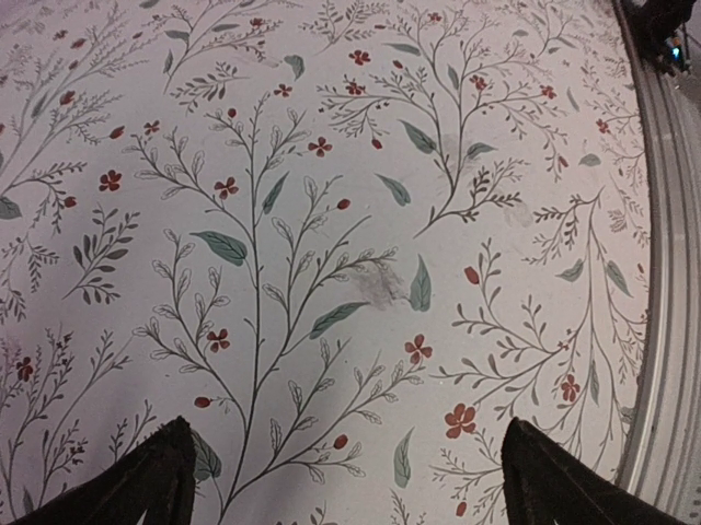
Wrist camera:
Q1. What is the depth value of the surface at x=454, y=149?
[A] 12.1 cm
[B] 89.1 cm
[C] 45.8 cm
[D] 23.6 cm
A1. D

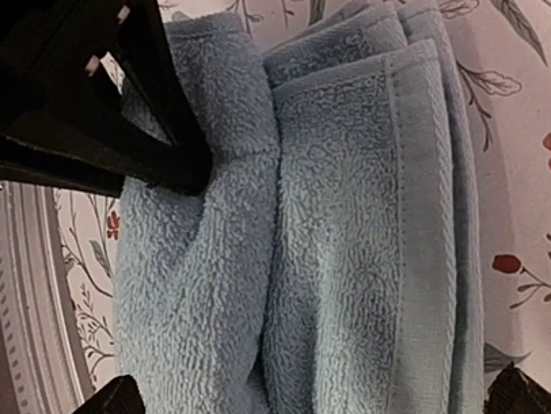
Q2. What is the depth value of the surface at x=109, y=361?
[A] 40.0 cm
[B] 23.8 cm
[C] 14.2 cm
A2. B

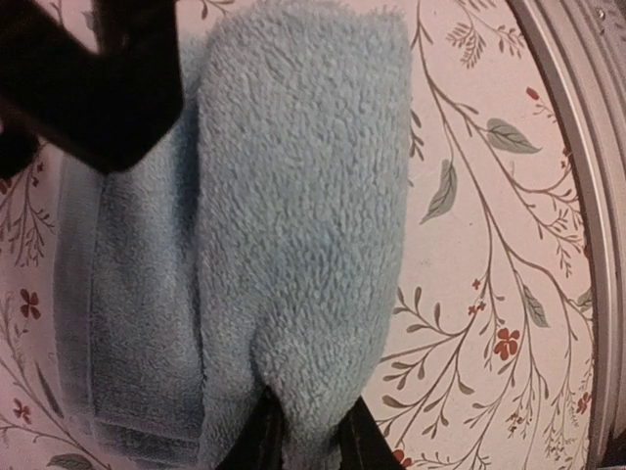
Q3. What is the depth value of the surface at x=487, y=175?
[A] 19.4 cm
[B] 12.7 cm
A3. B

